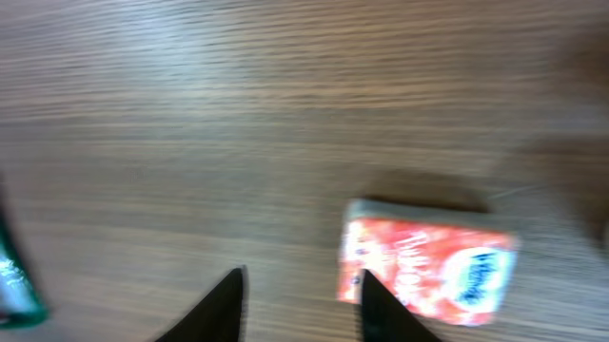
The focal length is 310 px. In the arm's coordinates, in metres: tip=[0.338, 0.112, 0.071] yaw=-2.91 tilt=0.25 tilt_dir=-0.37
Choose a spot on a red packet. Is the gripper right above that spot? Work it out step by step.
Red packet: pixel (429, 271)
Going straight down, the gripper lands at: (332, 190)
Offset right in the image ≈ 0.051 m
Offset up in the image ≈ -0.029 m
Image right, in the arm's axes = (cos(yaw), sin(yaw)) = (cos(-2.91), sin(-2.91)) = (-0.973, -0.230)
Image up, in the arm's axes = (-sin(yaw), cos(yaw)) = (0.230, -0.973)
Move = offset right × image right + offset up × image up = 0.051 × (-0.973, -0.230) + (-0.029) × (0.230, -0.973) = (-0.056, 0.016) m
Target = tip + move = (0.338, 0.112) + (-0.056, 0.016) = (0.282, 0.128) m
Distance to move = √((-0.056)² + 0.016²) = 0.058 m
Lined up (within 0.02 m)? 0.058 ≥ 0.02, so no
